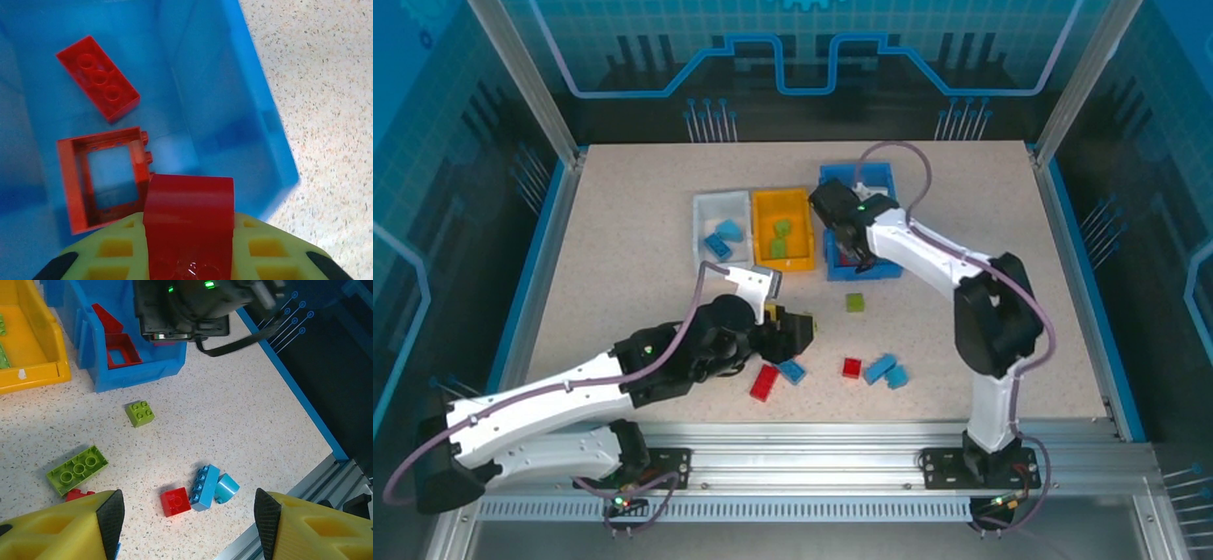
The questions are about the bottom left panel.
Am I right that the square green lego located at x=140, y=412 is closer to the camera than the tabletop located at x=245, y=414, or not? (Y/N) Y
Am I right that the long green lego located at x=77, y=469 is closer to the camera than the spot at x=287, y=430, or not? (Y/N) Y
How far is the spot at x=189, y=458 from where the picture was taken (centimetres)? Looks like 37.3 cm.
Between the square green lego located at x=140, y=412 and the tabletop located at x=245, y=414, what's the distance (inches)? Roughly 9.5 in.
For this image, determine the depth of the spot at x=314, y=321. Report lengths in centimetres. Depth: 60.0 cm.
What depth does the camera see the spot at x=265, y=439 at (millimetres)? Around 478 mm.
